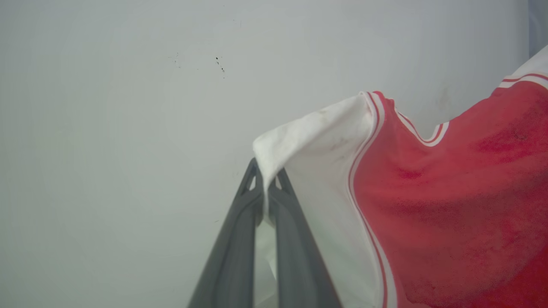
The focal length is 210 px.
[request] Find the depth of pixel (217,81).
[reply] 42.5cm
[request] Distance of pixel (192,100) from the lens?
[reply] 42.0cm
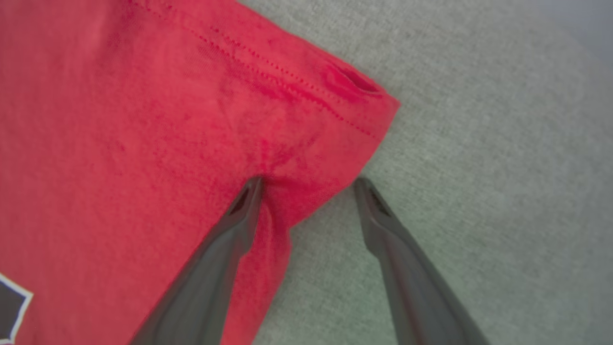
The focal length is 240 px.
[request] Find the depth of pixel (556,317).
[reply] 9.9cm
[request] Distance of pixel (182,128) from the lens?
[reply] 10.1cm
